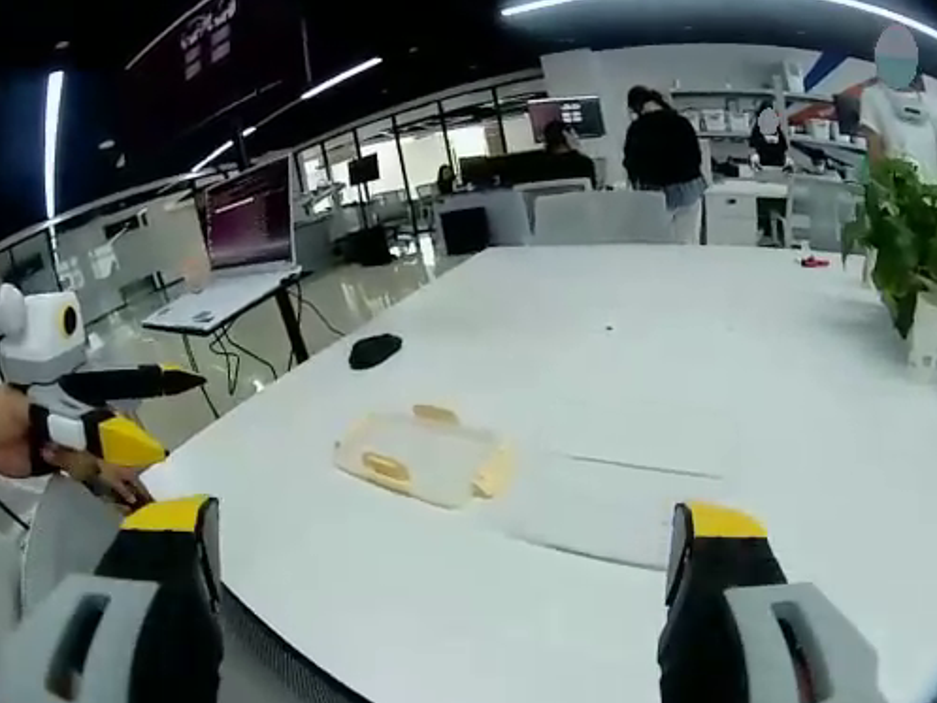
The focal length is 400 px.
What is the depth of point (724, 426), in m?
0.332
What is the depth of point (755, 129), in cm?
271.9
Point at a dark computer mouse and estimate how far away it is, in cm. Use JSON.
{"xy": [370, 349], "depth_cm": 66.4}
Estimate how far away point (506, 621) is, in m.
0.214
